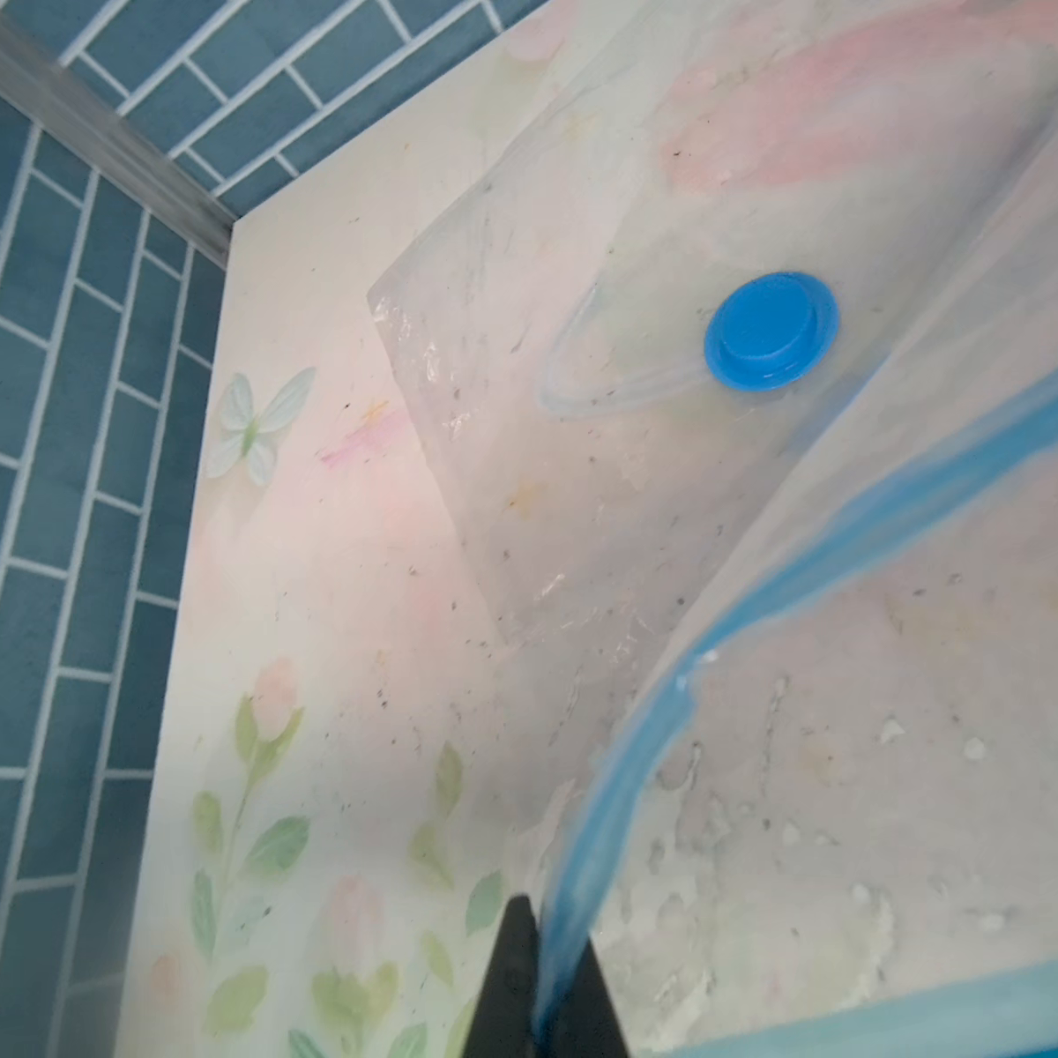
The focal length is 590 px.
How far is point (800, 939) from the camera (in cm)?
19.8
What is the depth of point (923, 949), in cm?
18.3
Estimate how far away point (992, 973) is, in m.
0.174
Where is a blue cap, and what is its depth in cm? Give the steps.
Location: (774, 324)
Endpoints: (733, 293), (809, 369)
Size in pixels = sqrt((809 - 733)^2 + (369 - 293)^2) = 107 px
True size: about 4.4 cm
Depth = focal length * true size / size in pixels = 590 * 4.4 / 107 = 24.3 cm
